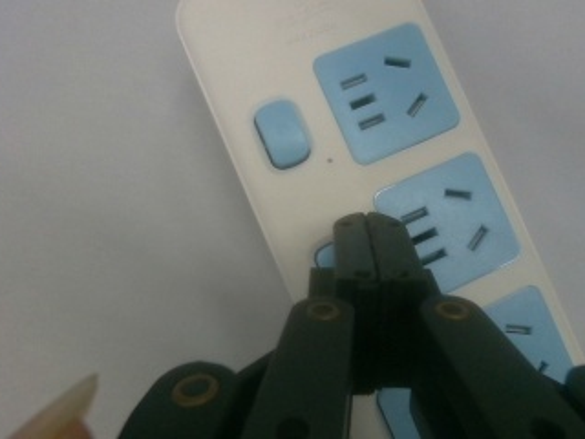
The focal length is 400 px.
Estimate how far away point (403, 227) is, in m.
0.102
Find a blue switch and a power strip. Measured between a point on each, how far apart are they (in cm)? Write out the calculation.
Blue switch: pixel (278, 117), depth ≈ 11.0 cm
Power strip: pixel (348, 125), depth ≈ 11.3 cm
Offset across the image ≈ 1.9 cm
Depth offset = 11.3 - 11.0 = 0.3 cm
Distance = √(offset across the image² + depth offset²) = √(1.9² + 0.3²) = 1.9 cm
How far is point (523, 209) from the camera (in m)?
0.146
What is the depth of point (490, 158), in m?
0.115
